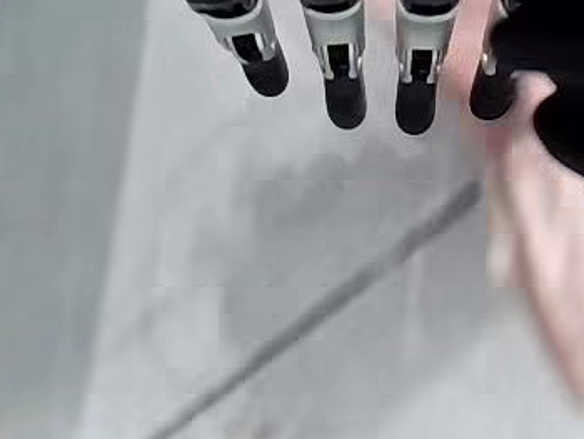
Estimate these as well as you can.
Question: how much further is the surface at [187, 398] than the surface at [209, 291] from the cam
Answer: 7.2 centimeters

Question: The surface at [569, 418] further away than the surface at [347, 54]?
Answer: yes

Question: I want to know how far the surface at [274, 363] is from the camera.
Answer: 38.4 centimeters

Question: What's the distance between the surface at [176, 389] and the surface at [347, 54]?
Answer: 34.9 centimeters

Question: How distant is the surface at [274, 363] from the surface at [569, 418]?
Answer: 20.1 centimeters

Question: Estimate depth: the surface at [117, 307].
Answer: 40.9 centimeters

